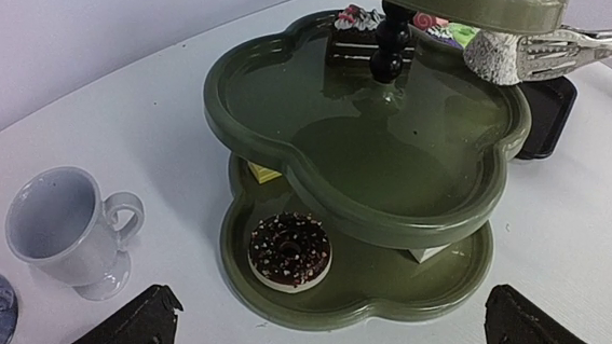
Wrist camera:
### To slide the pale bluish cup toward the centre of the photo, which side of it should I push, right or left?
left

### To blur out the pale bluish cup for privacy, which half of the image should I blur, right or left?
left

